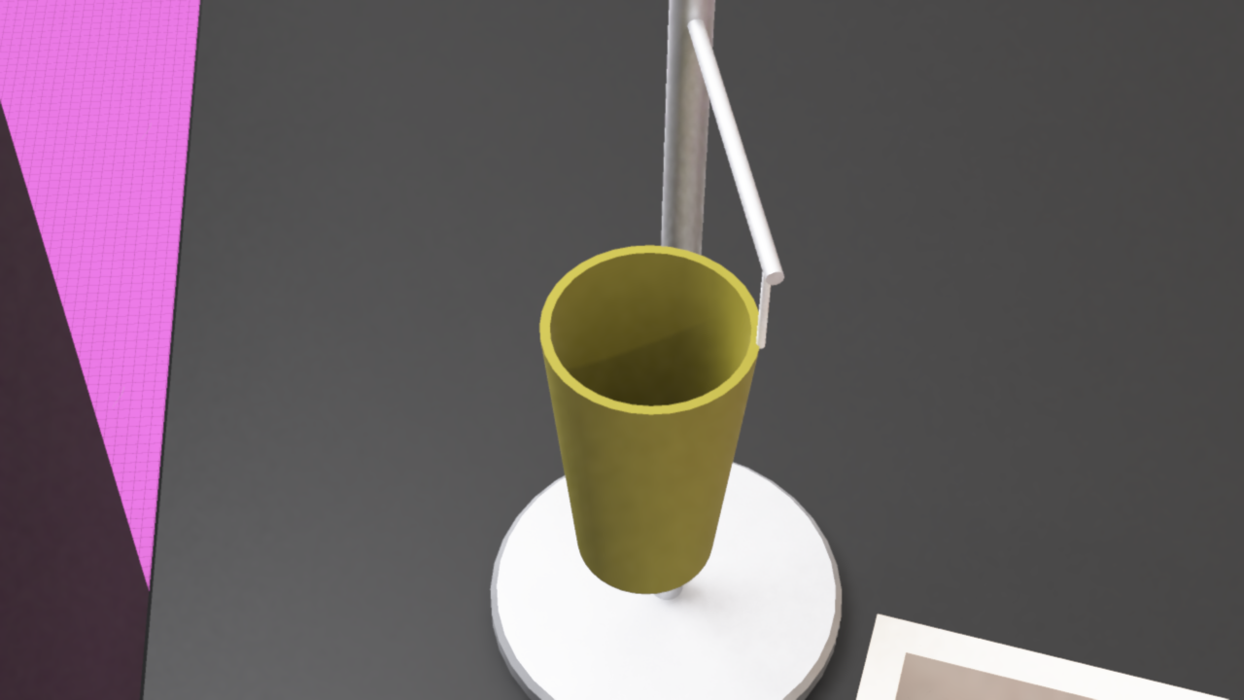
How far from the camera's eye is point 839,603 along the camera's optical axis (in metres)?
0.899

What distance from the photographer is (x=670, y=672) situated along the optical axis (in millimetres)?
874

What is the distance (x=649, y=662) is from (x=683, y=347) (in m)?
0.258

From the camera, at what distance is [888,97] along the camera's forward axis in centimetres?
112.1

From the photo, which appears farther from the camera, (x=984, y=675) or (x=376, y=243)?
(x=376, y=243)

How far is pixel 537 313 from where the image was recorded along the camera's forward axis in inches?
40.15

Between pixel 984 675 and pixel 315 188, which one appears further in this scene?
pixel 315 188

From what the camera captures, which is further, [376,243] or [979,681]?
[376,243]

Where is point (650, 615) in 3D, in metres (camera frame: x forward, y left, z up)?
(0.892, -0.012, -0.114)

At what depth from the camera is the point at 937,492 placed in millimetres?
952

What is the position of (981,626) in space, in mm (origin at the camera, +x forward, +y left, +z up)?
(906, -157, -121)

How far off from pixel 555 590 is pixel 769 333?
188 mm

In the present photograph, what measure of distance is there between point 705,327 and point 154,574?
1.237 ft

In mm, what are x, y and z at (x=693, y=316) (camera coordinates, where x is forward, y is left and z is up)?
(644, -22, 10)

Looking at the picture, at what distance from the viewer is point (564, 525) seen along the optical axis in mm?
922

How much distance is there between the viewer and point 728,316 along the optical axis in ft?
2.071

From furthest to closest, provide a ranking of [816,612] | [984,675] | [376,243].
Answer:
[376,243] > [816,612] > [984,675]

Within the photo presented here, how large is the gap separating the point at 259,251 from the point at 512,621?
265 millimetres

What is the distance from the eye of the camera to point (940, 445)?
96.9 cm

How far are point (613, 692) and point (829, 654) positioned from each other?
95 millimetres

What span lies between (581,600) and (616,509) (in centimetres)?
26.6

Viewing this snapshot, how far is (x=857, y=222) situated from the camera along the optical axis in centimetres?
106.1

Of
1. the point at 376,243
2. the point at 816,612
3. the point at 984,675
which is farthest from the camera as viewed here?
the point at 376,243
